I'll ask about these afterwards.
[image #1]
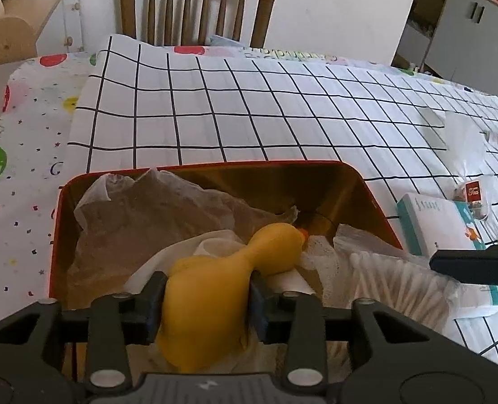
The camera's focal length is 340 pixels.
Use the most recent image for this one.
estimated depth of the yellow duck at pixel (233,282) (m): 0.132
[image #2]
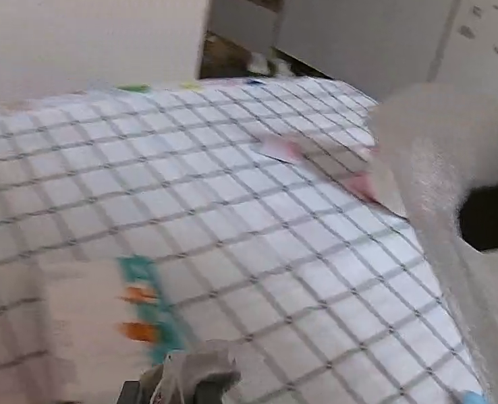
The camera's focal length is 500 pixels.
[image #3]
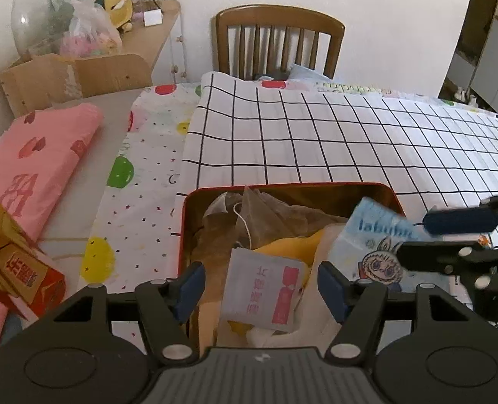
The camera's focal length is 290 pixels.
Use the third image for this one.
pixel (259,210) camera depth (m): 0.224
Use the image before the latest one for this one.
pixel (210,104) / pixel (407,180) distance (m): 0.517
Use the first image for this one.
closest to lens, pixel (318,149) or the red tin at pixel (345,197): red tin at pixel (345,197)
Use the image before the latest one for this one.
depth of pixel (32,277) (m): 0.346
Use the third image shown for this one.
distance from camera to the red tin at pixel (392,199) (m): 0.230
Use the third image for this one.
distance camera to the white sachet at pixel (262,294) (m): 0.179
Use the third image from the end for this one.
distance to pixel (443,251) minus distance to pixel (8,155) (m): -0.092
